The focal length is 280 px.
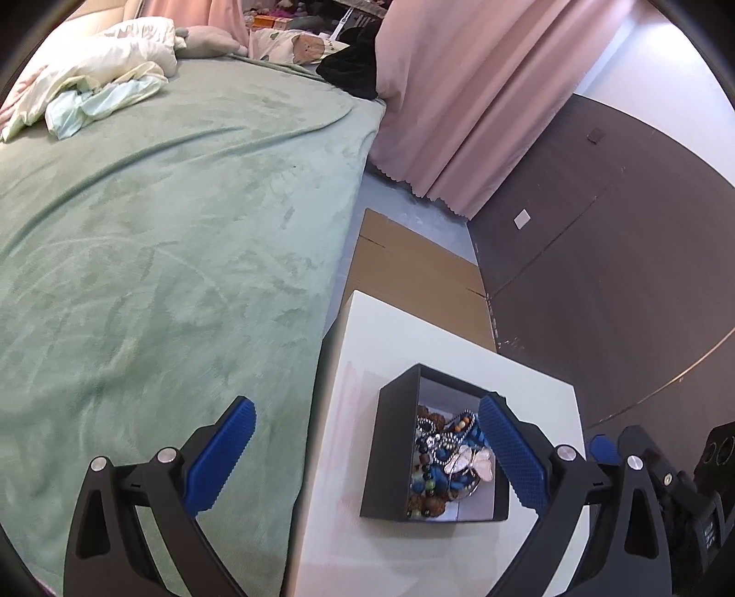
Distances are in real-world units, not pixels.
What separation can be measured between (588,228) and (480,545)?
1104 millimetres

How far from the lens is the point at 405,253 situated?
47.73 inches

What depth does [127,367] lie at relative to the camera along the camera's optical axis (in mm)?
154

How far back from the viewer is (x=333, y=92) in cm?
84.8

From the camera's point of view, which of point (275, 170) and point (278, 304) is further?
point (275, 170)

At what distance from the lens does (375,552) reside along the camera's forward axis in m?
0.161

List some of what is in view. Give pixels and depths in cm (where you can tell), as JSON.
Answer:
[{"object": "bed", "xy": [160, 239], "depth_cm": 22.4}, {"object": "dark wall panel", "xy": [611, 257]}, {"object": "white table", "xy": [413, 350], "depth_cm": 29.7}]

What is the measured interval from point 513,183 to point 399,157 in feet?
2.205

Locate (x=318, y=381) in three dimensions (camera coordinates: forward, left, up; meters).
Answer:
(0.262, 0.047, -0.065)

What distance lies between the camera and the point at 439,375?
21.9 cm

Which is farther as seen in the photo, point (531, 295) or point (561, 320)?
point (531, 295)

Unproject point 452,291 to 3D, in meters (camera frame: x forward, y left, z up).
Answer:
(1.205, -0.374, 0.100)

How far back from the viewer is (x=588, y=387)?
64.5 centimetres

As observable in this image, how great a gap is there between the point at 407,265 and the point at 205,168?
942 mm

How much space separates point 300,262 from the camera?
299mm

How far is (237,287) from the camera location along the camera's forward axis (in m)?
0.241

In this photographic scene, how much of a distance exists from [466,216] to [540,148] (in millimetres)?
663
